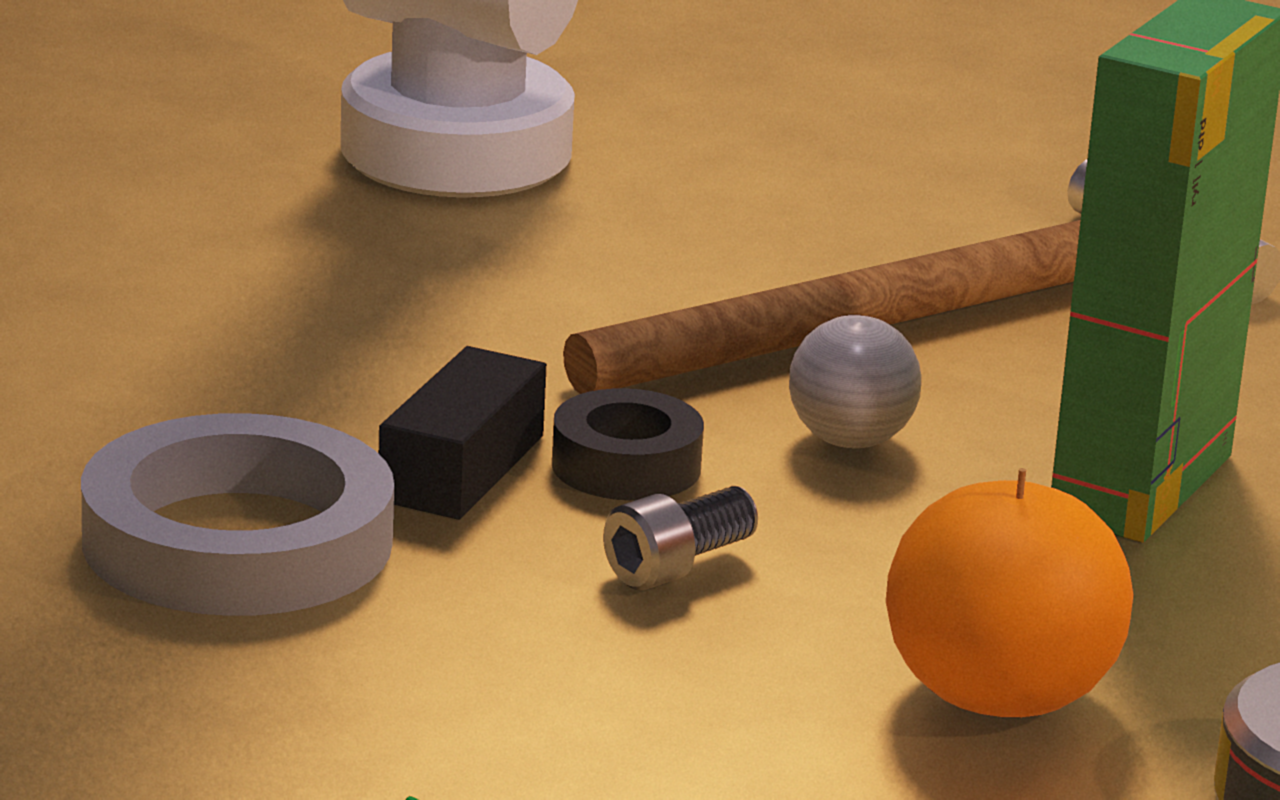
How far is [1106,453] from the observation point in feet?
4.552

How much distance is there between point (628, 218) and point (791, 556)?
0.313m

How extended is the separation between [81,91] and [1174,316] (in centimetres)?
60.5

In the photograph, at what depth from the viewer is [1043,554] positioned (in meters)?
1.234

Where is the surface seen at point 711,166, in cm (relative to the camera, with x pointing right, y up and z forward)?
(3.2, 10.5, 170.6)

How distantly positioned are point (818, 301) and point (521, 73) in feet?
0.723

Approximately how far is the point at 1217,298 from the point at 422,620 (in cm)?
31.9

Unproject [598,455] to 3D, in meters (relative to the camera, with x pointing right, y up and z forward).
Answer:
(-0.015, -0.020, 1.398)

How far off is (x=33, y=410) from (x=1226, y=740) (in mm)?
489

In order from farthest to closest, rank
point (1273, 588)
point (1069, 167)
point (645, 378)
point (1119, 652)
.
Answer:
point (1069, 167), point (645, 378), point (1273, 588), point (1119, 652)

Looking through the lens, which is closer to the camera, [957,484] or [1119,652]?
[1119,652]

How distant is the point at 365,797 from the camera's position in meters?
1.207

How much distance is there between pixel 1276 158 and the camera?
1.751m

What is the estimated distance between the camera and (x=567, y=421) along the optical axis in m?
1.418

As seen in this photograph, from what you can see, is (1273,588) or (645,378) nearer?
(1273,588)

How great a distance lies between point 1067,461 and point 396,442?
246 mm

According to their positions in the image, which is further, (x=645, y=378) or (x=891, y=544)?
(x=645, y=378)

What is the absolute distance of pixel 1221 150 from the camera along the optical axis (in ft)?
4.450

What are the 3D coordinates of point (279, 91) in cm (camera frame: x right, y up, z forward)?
(-16.7, 14.3, 176.2)

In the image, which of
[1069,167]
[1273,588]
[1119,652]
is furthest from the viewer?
[1069,167]

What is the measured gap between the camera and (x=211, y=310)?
1.537m

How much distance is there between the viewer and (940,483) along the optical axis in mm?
1430

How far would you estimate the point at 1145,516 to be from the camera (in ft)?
4.557
